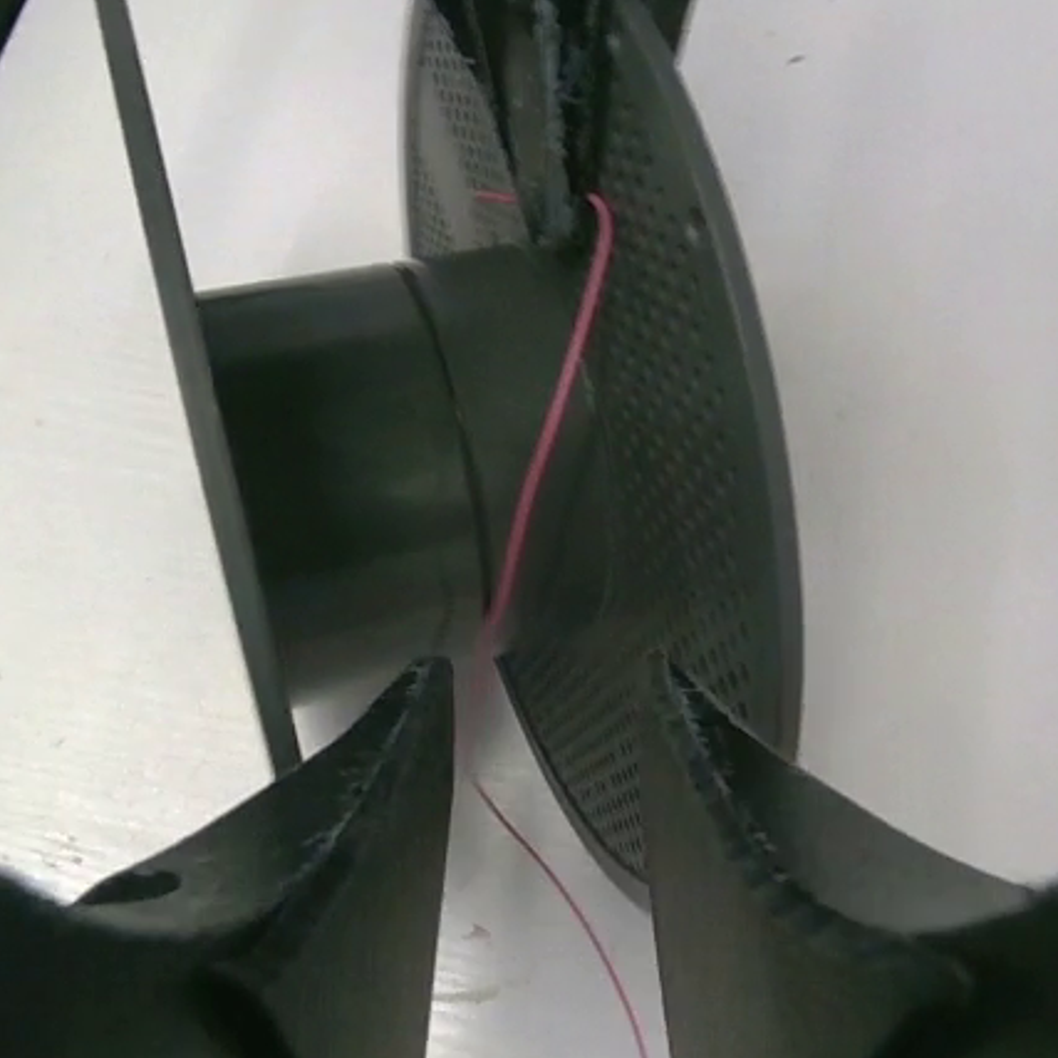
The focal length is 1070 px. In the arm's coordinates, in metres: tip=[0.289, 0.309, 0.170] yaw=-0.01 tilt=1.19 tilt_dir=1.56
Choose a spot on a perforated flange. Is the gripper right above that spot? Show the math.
Perforated flange: at (690, 474)
Going straight down, the gripper lands at: (552, 787)
Error right in the picture ~ 0.020 m
Error up in the picture ~ 0.027 m
Picture right, in the arm's axes = (cos(yaw), sin(yaw)) = (cos(-0.01), sin(-0.01)) = (1.000, -0.010)
Picture up, in the arm's axes = (-sin(yaw), cos(yaw)) = (0.010, 1.000)
Move = error right * picture right + error up * picture up = 0.020 * (1.000, -0.010) + 0.027 * (0.010, 1.000) = (0.020, 0.027) m
New position = tip + move = (0.289, 0.309) + (0.020, 0.027) = (0.309, 0.336) m
Distance to move = sqrt(0.020**2 + 0.027**2) = 0.034 m
Lined up (within 0.02 m)? 0.034 >= 0.02, so no
